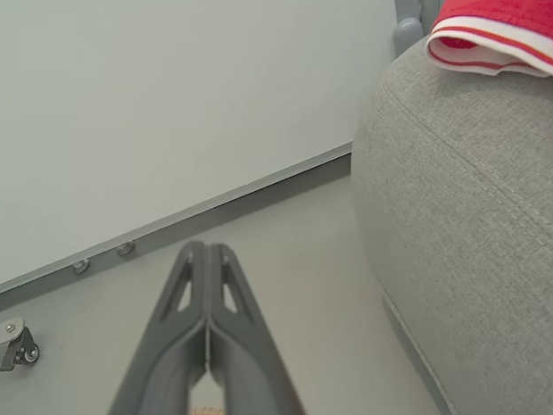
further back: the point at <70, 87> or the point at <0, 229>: the point at <0, 229>
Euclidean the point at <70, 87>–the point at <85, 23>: 4 in
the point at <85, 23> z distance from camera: 21 in
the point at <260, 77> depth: 25 in
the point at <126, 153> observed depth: 26 in
